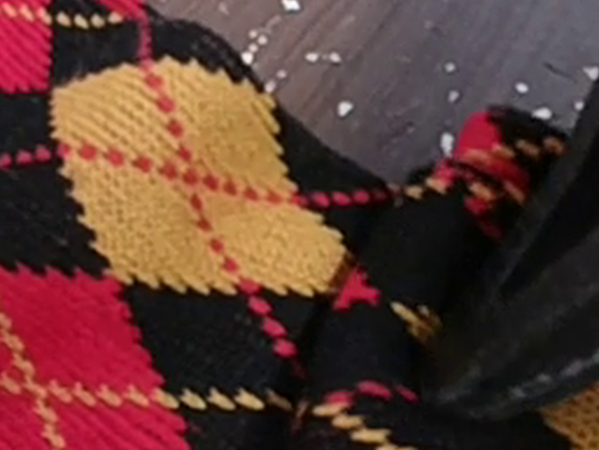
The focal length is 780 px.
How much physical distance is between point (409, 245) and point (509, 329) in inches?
1.12

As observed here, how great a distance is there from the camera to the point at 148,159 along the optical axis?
116 millimetres

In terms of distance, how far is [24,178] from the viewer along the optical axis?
4.50 inches

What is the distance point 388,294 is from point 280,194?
0.085 feet

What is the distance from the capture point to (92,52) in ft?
0.417

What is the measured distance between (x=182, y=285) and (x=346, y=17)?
0.077m

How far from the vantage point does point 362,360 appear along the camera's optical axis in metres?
0.092

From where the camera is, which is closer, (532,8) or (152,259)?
(152,259)

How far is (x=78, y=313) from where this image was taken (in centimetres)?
10.6

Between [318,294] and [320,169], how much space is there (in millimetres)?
21

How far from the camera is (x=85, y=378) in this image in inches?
4.05

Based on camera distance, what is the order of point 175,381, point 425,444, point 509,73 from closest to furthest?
point 425,444
point 175,381
point 509,73

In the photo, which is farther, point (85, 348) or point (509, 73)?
point (509, 73)

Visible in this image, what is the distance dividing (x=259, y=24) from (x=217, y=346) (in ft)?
0.245

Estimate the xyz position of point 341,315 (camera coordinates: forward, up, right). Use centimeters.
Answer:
(10.1, -1.2, 0.5)

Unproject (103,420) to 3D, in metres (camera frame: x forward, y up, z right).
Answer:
(0.101, -0.026, -0.027)

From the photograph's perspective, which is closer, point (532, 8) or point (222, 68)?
point (222, 68)

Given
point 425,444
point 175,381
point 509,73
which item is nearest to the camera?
point 425,444

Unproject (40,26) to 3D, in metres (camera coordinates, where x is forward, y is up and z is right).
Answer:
(0.130, 0.033, -0.046)

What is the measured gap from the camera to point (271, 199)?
11.7 centimetres

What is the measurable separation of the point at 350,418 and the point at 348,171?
4.9 cm

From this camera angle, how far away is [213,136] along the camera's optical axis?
11.8 centimetres

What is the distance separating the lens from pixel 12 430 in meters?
0.099
